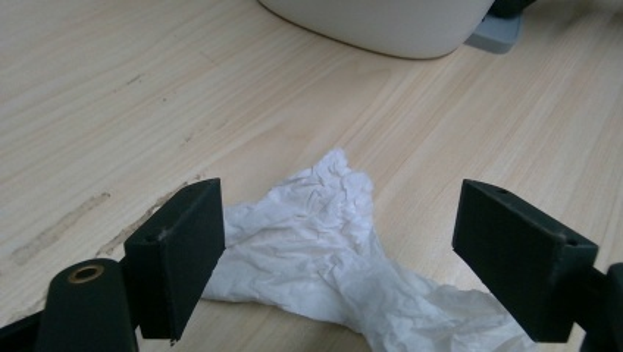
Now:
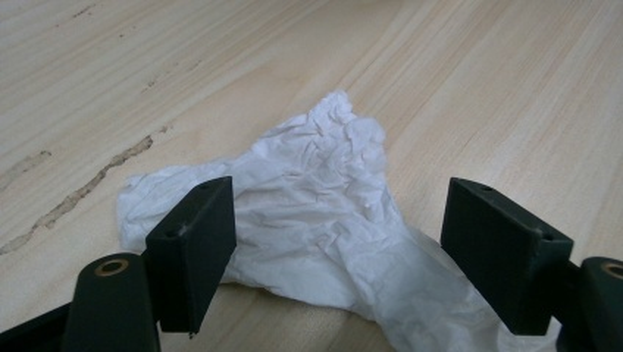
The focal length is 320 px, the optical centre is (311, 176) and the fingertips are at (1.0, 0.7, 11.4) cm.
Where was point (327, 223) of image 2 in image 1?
[326, 256]
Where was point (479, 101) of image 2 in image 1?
[452, 157]
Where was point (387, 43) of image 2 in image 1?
[377, 107]
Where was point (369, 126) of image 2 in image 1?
[360, 179]
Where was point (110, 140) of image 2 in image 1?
[156, 185]
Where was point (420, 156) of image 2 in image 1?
[402, 202]
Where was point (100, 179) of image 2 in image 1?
[148, 216]
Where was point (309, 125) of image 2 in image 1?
[313, 177]
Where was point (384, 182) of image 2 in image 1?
[371, 224]
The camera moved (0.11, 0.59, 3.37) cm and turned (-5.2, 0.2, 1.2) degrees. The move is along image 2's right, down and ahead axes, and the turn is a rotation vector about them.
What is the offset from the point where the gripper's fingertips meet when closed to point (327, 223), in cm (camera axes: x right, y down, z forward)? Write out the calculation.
Match in image 1: (326, 256)
Lens distortion: small
Without the rotation = (326, 256) rotated by (5.2, -0.2, -1.2) degrees = (326, 225)
Disparity in y = 225 - 223 = 2 px, too small to triangulate
Depth ≈ 11.3 cm
Right of the camera = (x - centre x) * depth / focal length = (327 - 311) * 11.3 / 320 = 0.6 cm
Down from the camera = (y - centre y) * depth / focal length = (223 - 176) * 11.3 / 320 = 1.7 cm
Offset = (right, down, depth) - fingertips = (0.6, 1.7, 11.3) - (1.0, 0.7, 11.4) = (-0.4, 1.0, -0.1) cm
Between the fingers? yes
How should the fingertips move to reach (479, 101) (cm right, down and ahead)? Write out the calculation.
Match in image 1: (452, 157)
Lens distortion: small
Without the rotation = (452, 157) rotated by (5.2, -0.2, -1.2) degrees = (451, 125)
Disparity in x = 451 - 479 = -28 px
Pixels from centre = 451 - 311 = 140 px
Depth = (focal length * move right - pixels from centre * move ahead) / disparity = (320 * 0.11 - 140 * 3.37) / (-28) = (35.2 - 471.8) / (-28) = -436.6 / (-28) = 15.6 cm
Right of the camera = (x - centre x) * depth / focal length = (479 - 311) * 15.6 / 320 = 8.2 cm
Down from the camera = (y - centre y) * depth / focal length = (101 - 176) * 15.6 / 320 = -3.7 cm
Offset = (right, down, depth) - fingertips = (8.2, -3.7, 15.6) - (1.0, 0.7, 11.4) = (7.2, -4.4, 4.2) cm
Between the fingers? no
